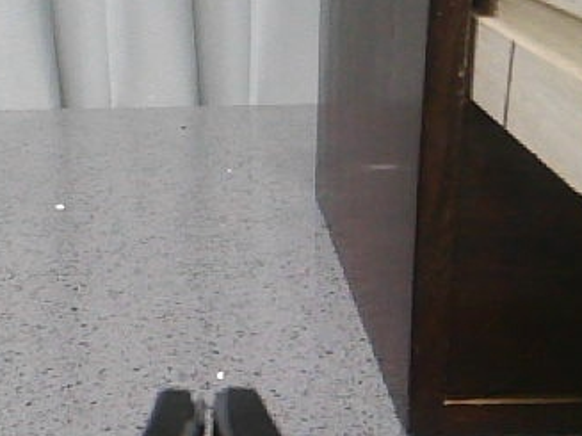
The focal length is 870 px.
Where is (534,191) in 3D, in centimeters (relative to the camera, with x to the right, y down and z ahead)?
(7.4, -0.8, 27.8)

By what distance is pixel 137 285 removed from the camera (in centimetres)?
41.6

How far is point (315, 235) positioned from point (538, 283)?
0.20 m

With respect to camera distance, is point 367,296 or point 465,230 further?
point 367,296

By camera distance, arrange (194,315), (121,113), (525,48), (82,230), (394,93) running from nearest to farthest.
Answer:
(525,48), (394,93), (194,315), (82,230), (121,113)

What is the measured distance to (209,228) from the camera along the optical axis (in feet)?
1.61

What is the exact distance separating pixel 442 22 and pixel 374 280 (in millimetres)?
124

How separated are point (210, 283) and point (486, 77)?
0.20 metres

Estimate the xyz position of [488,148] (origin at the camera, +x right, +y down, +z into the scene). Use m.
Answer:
(0.059, -0.021, 0.272)

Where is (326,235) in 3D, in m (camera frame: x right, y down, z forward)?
(0.019, 0.010, 0.480)

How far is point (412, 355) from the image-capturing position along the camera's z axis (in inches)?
11.56

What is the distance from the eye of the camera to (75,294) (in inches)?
15.99

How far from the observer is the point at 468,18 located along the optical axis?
10.10 inches

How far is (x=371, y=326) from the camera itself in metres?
0.36

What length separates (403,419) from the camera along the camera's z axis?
1.011 ft

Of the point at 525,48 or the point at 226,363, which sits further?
the point at 226,363

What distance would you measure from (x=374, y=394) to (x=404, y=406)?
27mm

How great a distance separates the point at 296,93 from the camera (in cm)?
77.1

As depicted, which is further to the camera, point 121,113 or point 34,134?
point 121,113

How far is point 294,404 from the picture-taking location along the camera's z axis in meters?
0.32

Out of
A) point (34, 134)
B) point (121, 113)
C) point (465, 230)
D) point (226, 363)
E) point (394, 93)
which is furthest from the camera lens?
point (121, 113)

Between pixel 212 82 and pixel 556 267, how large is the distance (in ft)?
1.71

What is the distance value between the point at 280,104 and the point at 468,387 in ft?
1.65
